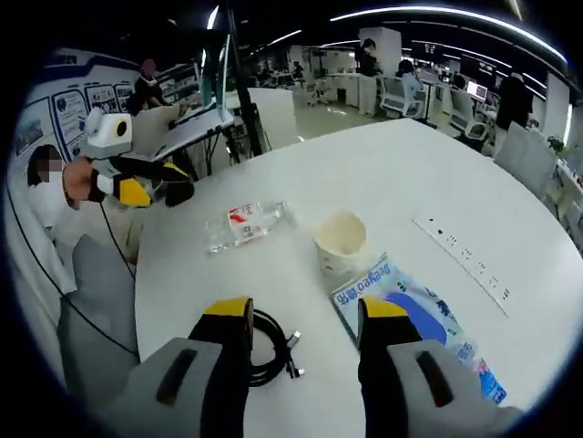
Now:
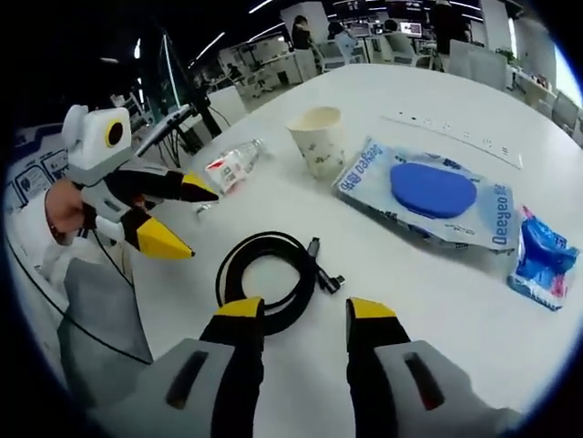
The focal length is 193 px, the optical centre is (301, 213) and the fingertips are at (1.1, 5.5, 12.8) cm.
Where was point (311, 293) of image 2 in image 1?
[279, 371]
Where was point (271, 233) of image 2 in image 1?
[262, 313]
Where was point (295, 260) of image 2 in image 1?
[276, 343]
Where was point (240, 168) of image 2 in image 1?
[260, 229]
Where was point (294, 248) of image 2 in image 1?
[276, 331]
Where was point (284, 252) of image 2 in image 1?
[270, 333]
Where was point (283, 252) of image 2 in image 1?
[269, 332]
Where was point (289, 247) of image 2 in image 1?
[273, 329]
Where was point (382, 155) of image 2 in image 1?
[388, 275]
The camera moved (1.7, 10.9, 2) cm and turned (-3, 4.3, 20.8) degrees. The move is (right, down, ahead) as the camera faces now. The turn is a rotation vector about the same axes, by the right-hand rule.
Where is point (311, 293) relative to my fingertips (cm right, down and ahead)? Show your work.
In image 1: (279, 371)
Lens distortion: too large to triangulate
Depth by eye: about 15.7 cm
Right of the camera: about 0.8 cm
Down from the camera: about 7.0 cm
Offset = (right, down, depth) - fingertips = (0.8, 7.0, 15.7) - (1.1, 5.5, 12.8) = (-0.3, 1.5, 2.9) cm
Between the fingers? no
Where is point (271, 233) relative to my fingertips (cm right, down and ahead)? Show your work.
In image 1: (262, 313)
Lens distortion: too large to triangulate
Depth by eye: about 21.1 cm
Right of the camera = (x - centre x) * depth / focal length = (271 - 301) * 21.1 / 193 = -3.3 cm
Down from the camera = (y - centre y) * depth / focal length = (233 - 213) * 21.1 / 193 = 2.2 cm
Offset = (right, down, depth) - fingertips = (-3.3, 2.2, 21.1) - (1.1, 5.5, 12.8) = (-4.4, -3.3, 8.3) cm
Between the fingers? no
